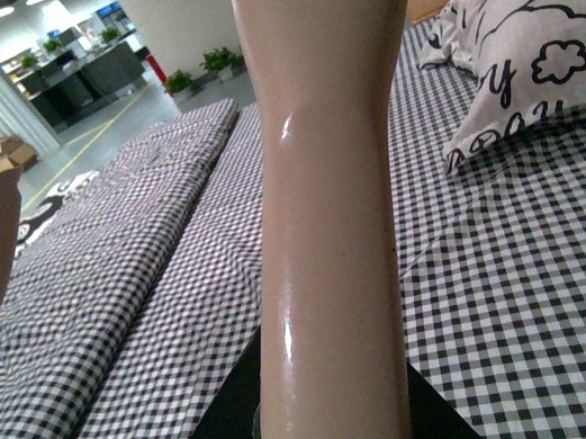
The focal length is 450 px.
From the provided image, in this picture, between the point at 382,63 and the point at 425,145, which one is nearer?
the point at 382,63

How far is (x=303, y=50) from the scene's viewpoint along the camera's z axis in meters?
0.083

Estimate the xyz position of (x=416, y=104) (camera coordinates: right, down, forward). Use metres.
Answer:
(0.277, -0.258, 1.022)

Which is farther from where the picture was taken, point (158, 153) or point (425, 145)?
point (158, 153)

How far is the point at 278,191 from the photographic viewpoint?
7.7 centimetres

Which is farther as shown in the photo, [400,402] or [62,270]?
[62,270]

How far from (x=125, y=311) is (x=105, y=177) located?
0.735 m

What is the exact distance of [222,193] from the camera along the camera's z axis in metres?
1.147

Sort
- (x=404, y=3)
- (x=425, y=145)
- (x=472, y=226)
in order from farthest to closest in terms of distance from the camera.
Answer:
(x=425, y=145) → (x=472, y=226) → (x=404, y=3)

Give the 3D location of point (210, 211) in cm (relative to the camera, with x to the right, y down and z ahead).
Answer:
(-20.2, -2.0, 109.5)

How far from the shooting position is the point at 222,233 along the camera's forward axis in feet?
3.225

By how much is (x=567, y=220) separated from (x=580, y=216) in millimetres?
15

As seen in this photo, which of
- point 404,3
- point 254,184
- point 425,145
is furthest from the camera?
point 254,184

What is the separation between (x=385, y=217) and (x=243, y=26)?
0.050 meters

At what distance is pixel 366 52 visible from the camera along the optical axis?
83 mm

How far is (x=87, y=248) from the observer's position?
1049 millimetres

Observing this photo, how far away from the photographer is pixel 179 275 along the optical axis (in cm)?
91.6

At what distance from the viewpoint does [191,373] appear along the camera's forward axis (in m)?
0.670

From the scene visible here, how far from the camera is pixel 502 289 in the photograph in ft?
1.755

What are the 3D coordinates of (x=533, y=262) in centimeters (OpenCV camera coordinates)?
(28.8, 5.2, 54.3)

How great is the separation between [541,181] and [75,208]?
1.187 m

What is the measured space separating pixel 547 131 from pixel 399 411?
0.775m

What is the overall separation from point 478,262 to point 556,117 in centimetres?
26.5
